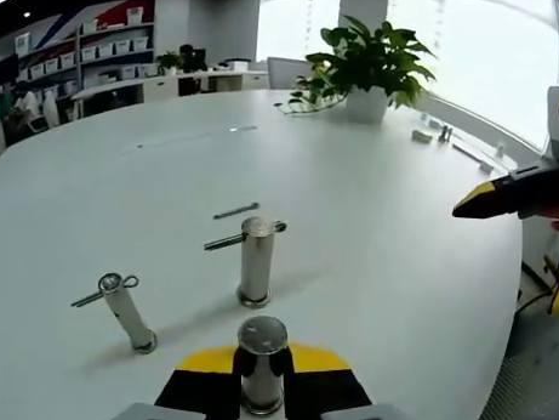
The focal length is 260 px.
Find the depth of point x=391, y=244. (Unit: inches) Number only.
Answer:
10.0
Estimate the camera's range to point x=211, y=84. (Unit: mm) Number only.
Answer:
3569
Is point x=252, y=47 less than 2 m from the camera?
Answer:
No.
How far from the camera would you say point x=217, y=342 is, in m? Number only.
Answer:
0.146
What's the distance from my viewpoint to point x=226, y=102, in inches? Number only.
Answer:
32.3
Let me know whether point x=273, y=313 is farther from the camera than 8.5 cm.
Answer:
Yes.
